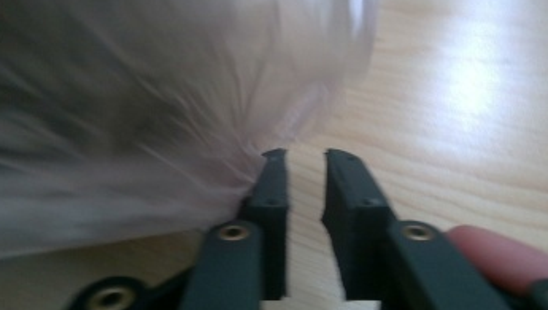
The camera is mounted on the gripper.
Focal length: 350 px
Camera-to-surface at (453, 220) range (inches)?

5.8

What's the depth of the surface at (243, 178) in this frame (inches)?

3.6

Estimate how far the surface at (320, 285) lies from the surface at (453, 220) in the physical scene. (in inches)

2.6

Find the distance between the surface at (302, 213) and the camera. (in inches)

6.1

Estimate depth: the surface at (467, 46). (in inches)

9.5

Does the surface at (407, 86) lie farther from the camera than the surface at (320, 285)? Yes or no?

yes

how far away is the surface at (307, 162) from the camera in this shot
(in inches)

6.9

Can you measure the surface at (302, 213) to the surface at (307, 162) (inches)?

1.2

